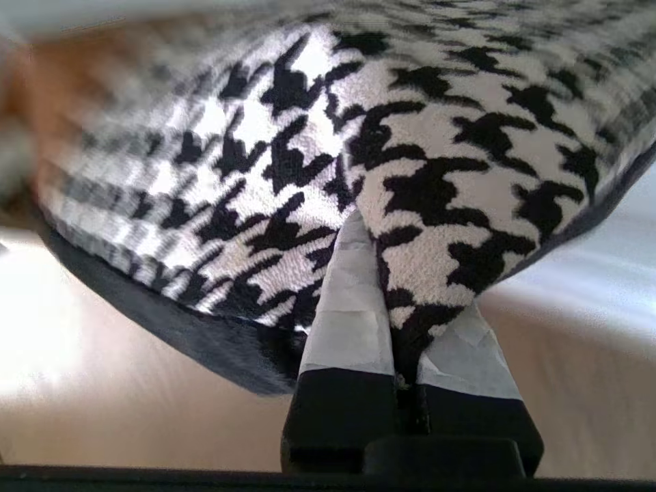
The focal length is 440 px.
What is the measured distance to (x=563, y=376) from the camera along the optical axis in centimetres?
36.8

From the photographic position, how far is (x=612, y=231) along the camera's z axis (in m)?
0.295

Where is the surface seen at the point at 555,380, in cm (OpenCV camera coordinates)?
(19.9, 11.7, 37.2)

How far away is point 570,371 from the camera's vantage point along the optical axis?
364mm

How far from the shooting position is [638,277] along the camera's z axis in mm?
283

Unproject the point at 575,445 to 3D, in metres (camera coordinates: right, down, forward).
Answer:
(0.211, 0.171, 0.362)

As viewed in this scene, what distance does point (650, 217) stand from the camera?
0.281m

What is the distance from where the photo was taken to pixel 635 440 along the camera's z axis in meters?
0.335

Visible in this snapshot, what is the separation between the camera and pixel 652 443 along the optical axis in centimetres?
32.6

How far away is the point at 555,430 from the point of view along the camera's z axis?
37.0 centimetres

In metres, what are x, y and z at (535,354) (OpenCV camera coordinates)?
(0.186, 0.097, 0.383)

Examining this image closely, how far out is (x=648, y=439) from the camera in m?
0.328
